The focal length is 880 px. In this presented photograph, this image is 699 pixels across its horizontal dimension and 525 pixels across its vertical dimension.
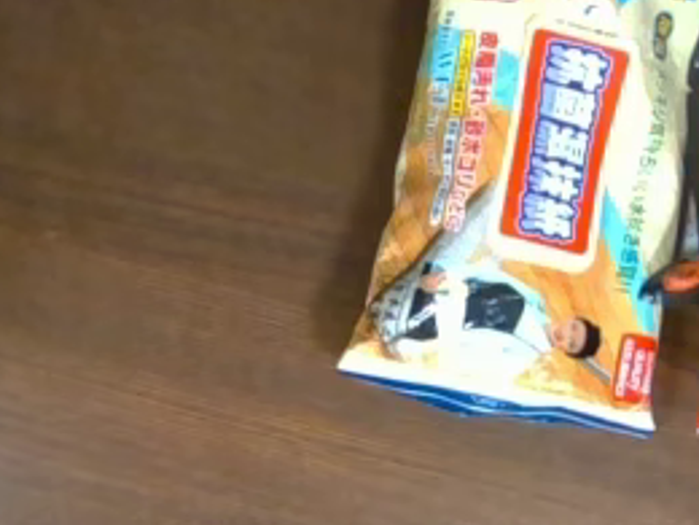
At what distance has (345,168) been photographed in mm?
386

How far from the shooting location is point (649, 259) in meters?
0.37

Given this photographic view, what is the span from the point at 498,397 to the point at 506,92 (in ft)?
0.40

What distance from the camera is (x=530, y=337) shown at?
0.35 m

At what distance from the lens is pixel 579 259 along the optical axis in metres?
0.36

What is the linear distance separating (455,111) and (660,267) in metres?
0.11

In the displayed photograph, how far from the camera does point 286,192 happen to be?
383mm

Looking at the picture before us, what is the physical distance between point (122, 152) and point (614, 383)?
0.23 meters

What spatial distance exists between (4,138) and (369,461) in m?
0.21

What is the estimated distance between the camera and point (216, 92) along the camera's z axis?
15.09 inches

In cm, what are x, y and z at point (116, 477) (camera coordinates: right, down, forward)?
(-10.1, 9.4, 37.1)

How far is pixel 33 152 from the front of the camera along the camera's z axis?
0.38m

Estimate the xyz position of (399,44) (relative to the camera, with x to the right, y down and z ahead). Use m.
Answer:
(0.021, -0.095, 0.390)

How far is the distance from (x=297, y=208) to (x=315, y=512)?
13.3cm

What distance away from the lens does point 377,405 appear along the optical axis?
0.38 metres

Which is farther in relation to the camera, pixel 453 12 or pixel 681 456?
pixel 681 456

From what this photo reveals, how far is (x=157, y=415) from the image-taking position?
0.37 metres

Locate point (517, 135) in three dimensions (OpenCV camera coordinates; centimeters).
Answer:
(6.6, -4.9, 35.3)

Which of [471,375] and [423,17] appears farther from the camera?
[423,17]
